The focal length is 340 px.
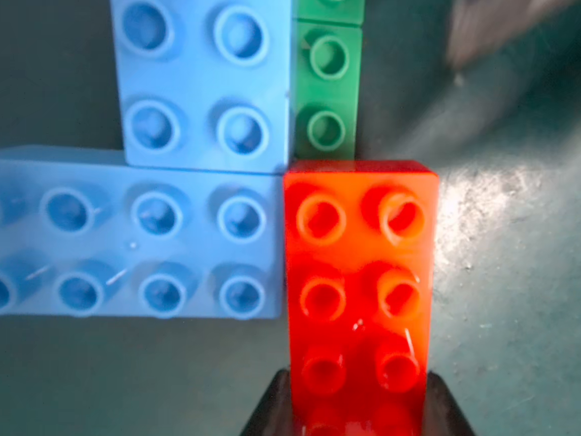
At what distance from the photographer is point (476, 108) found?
98mm

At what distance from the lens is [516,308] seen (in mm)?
117

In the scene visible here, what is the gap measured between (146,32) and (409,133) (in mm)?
73

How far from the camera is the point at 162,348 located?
13.0 centimetres

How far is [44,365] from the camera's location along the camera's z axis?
0.134m

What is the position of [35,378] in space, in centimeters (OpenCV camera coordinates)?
(-8.3, 5.0, 13.6)

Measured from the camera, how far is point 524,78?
0.094 m

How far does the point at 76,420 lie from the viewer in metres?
0.140

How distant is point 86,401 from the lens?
0.453 feet

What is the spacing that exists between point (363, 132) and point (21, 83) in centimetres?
9.5

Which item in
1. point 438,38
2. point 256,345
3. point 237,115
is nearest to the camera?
point 237,115

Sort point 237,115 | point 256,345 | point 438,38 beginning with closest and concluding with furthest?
point 237,115, point 438,38, point 256,345

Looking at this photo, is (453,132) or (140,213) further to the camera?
(453,132)

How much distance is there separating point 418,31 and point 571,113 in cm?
5.9

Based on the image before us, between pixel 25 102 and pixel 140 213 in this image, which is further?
pixel 25 102

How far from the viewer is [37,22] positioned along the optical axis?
0.103 meters

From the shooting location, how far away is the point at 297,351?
81 mm

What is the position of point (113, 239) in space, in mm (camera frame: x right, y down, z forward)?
(-37, 4, 83)

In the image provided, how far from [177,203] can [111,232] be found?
0.056 feet

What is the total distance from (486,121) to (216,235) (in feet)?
0.289

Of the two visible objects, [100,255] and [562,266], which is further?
[562,266]

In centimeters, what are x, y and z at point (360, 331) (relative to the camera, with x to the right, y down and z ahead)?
(1.7, 2.5, 7.8)

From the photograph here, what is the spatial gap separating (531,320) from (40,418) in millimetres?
182
